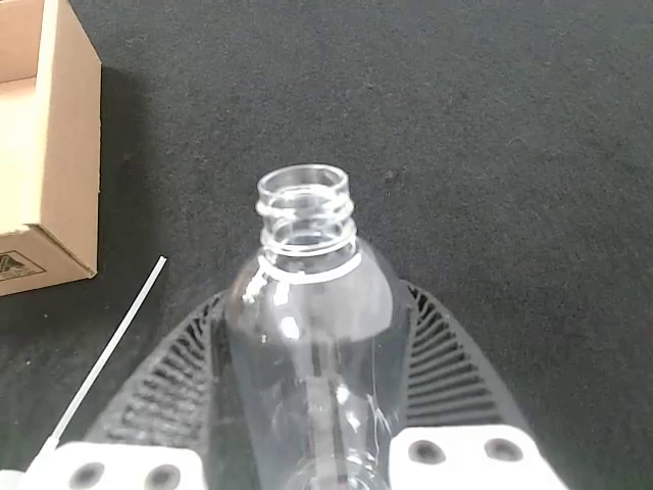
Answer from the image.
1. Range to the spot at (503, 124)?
I'd estimate 25.6 centimetres.
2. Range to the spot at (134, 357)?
I'd estimate 20.6 centimetres.
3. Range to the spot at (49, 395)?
I'd estimate 20.1 centimetres.
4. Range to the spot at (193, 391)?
I'd estimate 9.6 centimetres.
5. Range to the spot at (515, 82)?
I'd estimate 26.9 centimetres.
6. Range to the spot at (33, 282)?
I'd estimate 21.6 centimetres.
